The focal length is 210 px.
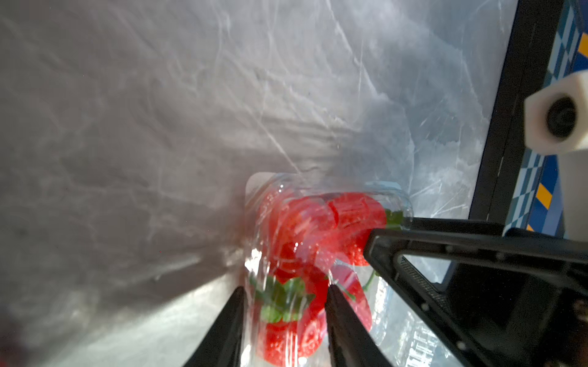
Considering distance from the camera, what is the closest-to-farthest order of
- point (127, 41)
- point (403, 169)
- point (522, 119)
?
point (127, 41) → point (403, 169) → point (522, 119)

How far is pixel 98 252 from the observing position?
0.07 m

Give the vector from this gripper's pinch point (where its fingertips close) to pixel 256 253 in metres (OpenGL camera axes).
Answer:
(-0.016, 0.016, -0.010)

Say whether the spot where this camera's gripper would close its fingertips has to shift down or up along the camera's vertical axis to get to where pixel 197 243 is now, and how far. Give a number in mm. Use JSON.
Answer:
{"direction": "up", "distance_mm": 24}

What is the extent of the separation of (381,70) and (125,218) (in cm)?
15.9

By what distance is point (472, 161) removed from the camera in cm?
25.8

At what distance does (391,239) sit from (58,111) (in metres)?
0.14

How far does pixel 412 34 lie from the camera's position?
147 mm

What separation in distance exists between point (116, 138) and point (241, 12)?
6.6 cm

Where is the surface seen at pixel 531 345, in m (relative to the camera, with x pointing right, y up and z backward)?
(0.098, -0.062, -0.083)

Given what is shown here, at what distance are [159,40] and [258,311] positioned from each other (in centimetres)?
11.1

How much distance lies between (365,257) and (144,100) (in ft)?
0.39

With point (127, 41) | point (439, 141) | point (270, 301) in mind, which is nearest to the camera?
point (127, 41)

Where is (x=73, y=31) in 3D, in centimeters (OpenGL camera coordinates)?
(-6.4, 4.2, -6.1)

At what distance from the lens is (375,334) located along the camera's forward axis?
203 millimetres

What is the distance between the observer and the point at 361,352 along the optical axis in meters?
0.06

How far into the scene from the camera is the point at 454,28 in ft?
0.58

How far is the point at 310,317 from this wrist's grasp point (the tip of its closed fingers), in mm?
14

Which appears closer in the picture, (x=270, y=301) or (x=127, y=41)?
(x=127, y=41)

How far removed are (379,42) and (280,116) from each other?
0.09 meters

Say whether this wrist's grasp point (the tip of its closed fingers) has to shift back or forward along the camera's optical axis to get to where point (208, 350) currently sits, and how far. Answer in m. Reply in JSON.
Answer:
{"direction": "back", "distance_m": 0.034}

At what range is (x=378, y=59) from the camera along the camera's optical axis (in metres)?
0.13

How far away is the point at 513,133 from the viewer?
0.25 metres

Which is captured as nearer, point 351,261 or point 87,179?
point 87,179

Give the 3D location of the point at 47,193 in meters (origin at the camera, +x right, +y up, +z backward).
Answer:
(-0.076, -0.004, -0.064)

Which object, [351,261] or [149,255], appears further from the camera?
[351,261]

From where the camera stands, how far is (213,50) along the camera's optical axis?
8.2cm
